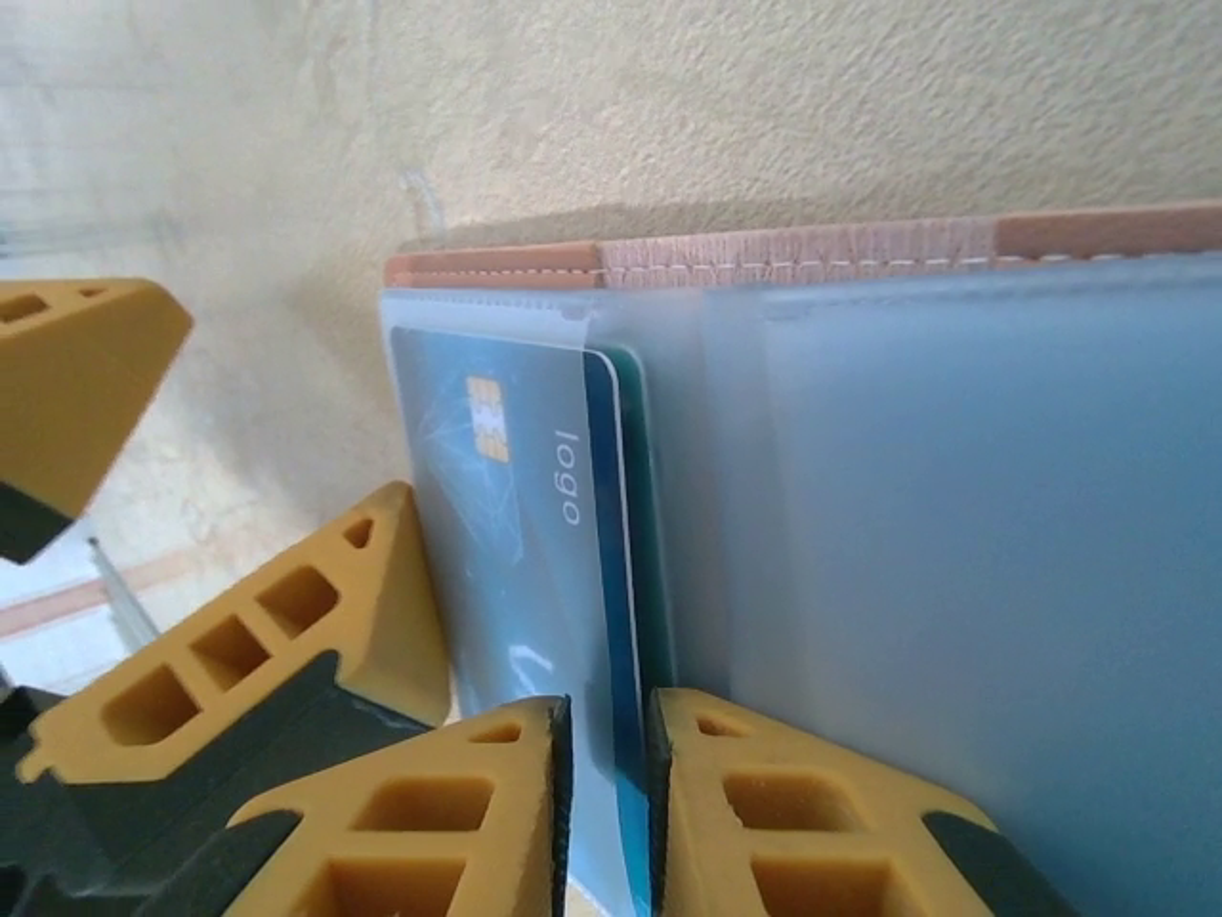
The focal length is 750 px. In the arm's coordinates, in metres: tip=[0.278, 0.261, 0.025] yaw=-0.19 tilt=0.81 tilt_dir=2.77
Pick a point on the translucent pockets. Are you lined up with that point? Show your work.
Translucent pockets: at (955, 574)
Spot straight below the gripper: (616, 722)
Offset right in the picture ~ 0.035 m
Offset up in the picture ~ 0.033 m
Picture right, in the arm's axes = (cos(yaw), sin(yaw)) = (cos(-0.19), sin(-0.19)) = (0.982, -0.189)
Picture up, in the arm's axes = (-sin(yaw), cos(yaw)) = (0.189, 0.982)
Move = offset right * picture right + offset up * picture up = 0.035 * (0.982, -0.189) + 0.033 * (0.189, 0.982) = (0.041, 0.026) m
Target = tip + move = (0.278, 0.261) + (0.041, 0.026) = (0.319, 0.287) m
Length of the move = sqrt(0.041**2 + 0.026**2) = 0.049 m
Lined up (within 0.02 m)? 0.049 >= 0.02, so no
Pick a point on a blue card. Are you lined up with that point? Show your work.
Blue card: at (516, 554)
Spot straight below the gripper: (616, 722)
Offset right in the picture ~ -0.020 m
Offset up in the picture ~ 0.016 m
Picture right, in the arm's axes = (cos(yaw), sin(yaw)) = (cos(-0.19), sin(-0.19)) = (0.982, -0.189)
Picture up, in the arm's axes = (-sin(yaw), cos(yaw)) = (0.189, 0.982)
Move = offset right * picture right + offset up * picture up = -0.020 * (0.982, -0.189) + 0.016 * (0.189, 0.982) = (-0.017, 0.019) m
Target = tip + move = (0.278, 0.261) + (-0.017, 0.019) = (0.261, 0.280) m
Length of the move = sqrt((-0.017)**2 + 0.019**2) = 0.025 m
Lined up (within 0.02 m)? 0.025 >= 0.02, so no
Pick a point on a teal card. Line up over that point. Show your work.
Teal card: at (646, 516)
Spot straight below the gripper: (616, 722)
Offset right in the picture ~ 0.002 m
Offset up in the picture ~ 0.029 m
Picture right, in the arm's axes = (cos(yaw), sin(yaw)) = (cos(-0.19), sin(-0.19)) = (0.982, -0.189)
Picture up, in the arm's axes = (-sin(yaw), cos(yaw)) = (0.189, 0.982)
Move = offset right * picture right + offset up * picture up = 0.002 * (0.982, -0.189) + 0.029 * (0.189, 0.982) = (0.007, 0.028) m
Target = tip + move = (0.278, 0.261) + (0.007, 0.028) = (0.285, 0.289) m
Length of the move = sqrt(0.007**2 + 0.028**2) = 0.029 m
Lined up before the move (within 0.02 m)? 0.029 >= 0.02, so no
